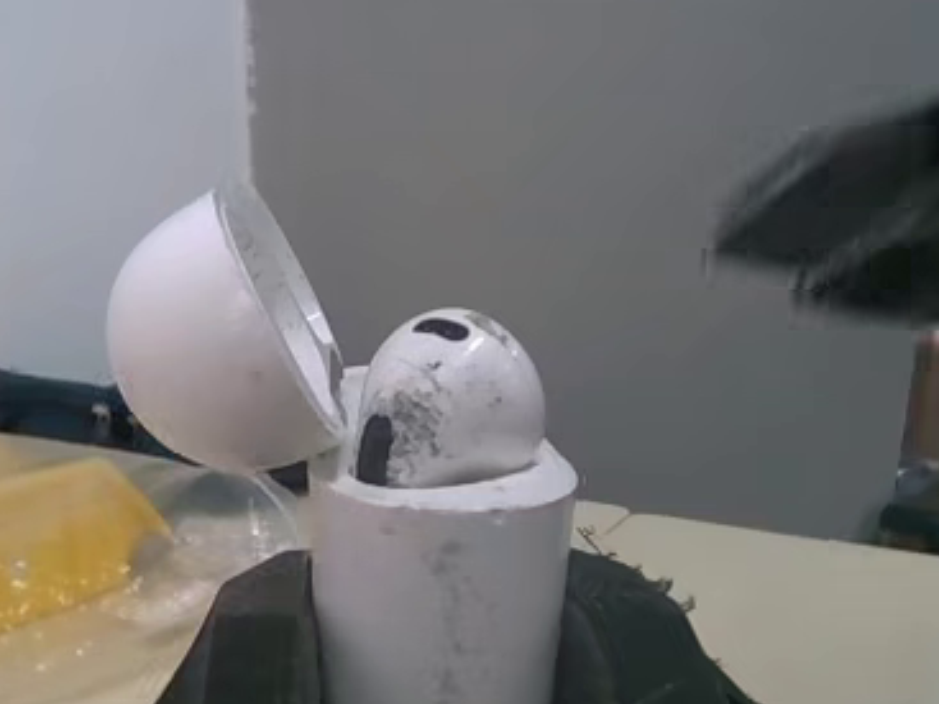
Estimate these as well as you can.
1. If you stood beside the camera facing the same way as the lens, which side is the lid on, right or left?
Left
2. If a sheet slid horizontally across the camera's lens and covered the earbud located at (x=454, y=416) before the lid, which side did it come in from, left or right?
Right
